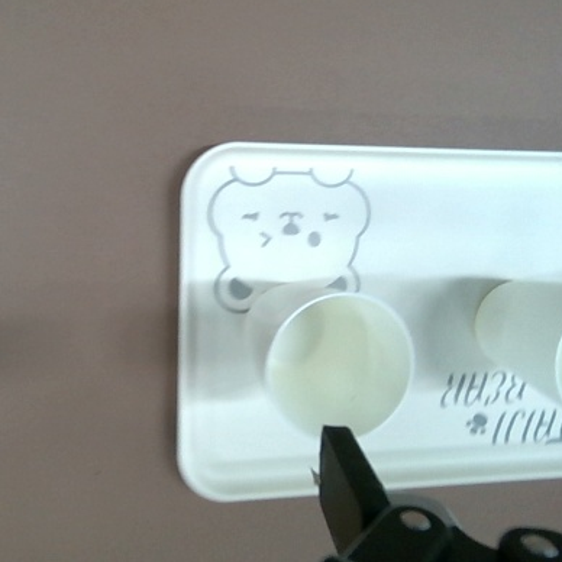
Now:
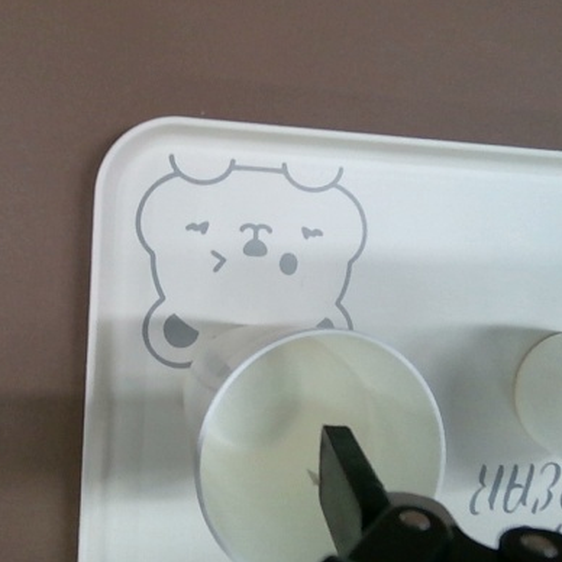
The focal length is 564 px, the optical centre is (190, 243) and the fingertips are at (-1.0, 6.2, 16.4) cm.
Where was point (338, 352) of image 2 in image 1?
[348, 306]
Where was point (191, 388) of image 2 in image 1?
[249, 327]
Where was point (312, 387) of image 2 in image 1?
[331, 326]
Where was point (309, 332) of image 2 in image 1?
[328, 295]
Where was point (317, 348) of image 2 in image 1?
[334, 303]
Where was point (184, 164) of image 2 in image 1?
[241, 172]
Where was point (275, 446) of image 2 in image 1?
[307, 362]
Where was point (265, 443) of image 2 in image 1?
[300, 361]
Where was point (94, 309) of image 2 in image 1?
[183, 276]
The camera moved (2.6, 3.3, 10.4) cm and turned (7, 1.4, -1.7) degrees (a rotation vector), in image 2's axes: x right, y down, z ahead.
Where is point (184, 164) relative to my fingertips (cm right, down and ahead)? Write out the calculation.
Same point in image 1: (241, 172)
Lens distortion: small
Without the rotation = (241, 172) rotated by (-7, -1.4, 1.7) degrees = (228, 243)
Disparity in y = 243 - 164 = 79 px
Pixels from centre = 243 - 243 = 0 px
Depth = (focal length * move down - pixels from centre * move ahead) / disparity = (564 * 3.3 - 0 * 10.4) / 79 = (1861.2 - 0) / 79 = 1861.2 / 79 = 23.6 cm
Right of the camera = (x - centre x) * depth / focal length = (184 - 190) * 23.6 / 564 = -0.3 cm
Down from the camera = (y - centre y) * depth / focal length = (164 - 243) * 23.6 / 564 = -3.3 cm
Offset = (right, down, depth) - fingertips = (-0.3, -3.3, 23.6) - (-1.0, 6.2, 16.4) = (0.7, -9.5, 7.2) cm
Between the fingers? no
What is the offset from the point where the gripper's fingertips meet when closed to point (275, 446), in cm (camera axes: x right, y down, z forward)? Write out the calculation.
Same point in image 1: (307, 362)
Lens distortion: small, but there's too little parallax to triangulate reliably
Depth ≈ 24.2 cm
Right of the camera = (x - centre x) * depth / focal length = (275 - 190) * 24.2 / 564 = 3.6 cm
Down from the camera = (y - centre y) * depth / focal length = (446 - 243) * 24.2 / 564 = 8.7 cm
Offset = (right, down, depth) - fingertips = (3.6, 8.7, 24.2) - (-1.0, 6.2, 16.4) = (4.6, 2.5, 7.8) cm
Between the fingers? no
